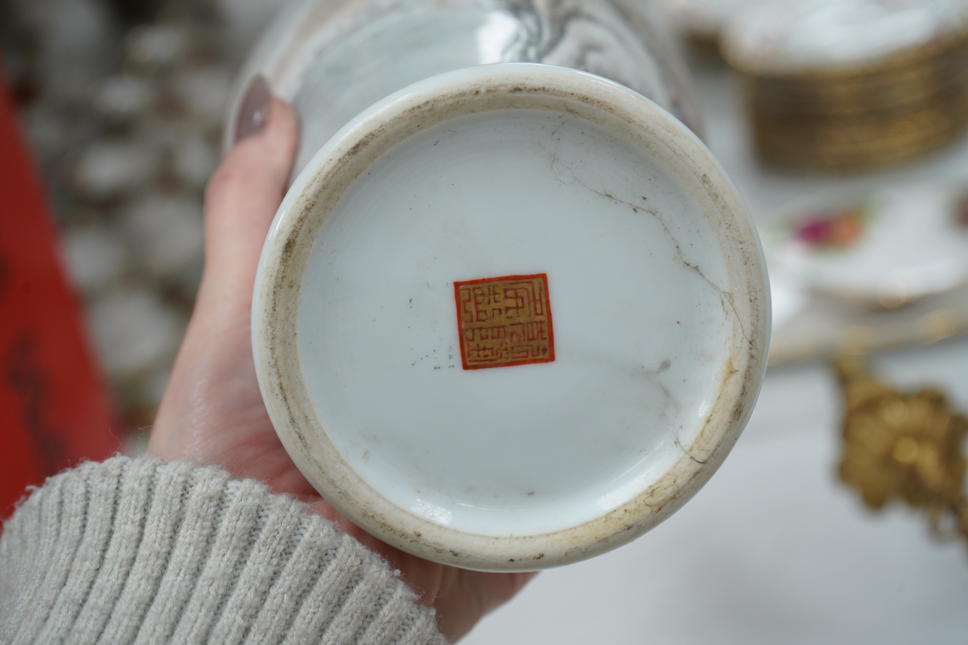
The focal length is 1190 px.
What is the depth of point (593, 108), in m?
0.255
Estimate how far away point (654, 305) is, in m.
0.270
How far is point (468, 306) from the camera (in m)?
0.267
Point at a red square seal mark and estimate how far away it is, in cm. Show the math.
Position in the image: (504, 321)
Edges: (457, 321), (550, 322)
Span in the image = √((550 − 457)² + (322 − 321)²) = 93 px
Actual span ≈ 2.1 cm
Depth = focal length × actual span ÷ span in the image = 1190 × 2.1 ÷ 93 = 26.9 cm
